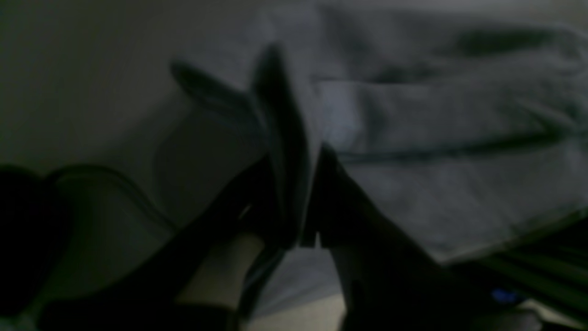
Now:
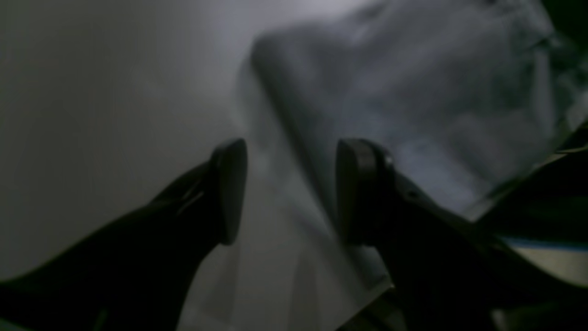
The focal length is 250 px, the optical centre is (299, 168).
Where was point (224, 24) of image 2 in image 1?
out of view
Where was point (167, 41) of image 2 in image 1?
out of view
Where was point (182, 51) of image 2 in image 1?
out of view
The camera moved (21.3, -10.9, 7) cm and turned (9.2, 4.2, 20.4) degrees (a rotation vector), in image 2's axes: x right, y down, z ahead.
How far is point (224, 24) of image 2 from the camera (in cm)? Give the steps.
In image 1: out of view, so can't triangulate
Estimated depth ~ 19.4 cm
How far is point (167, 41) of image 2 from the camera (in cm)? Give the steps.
In image 1: out of view, so can't triangulate
Estimated depth ~ 18.0 cm
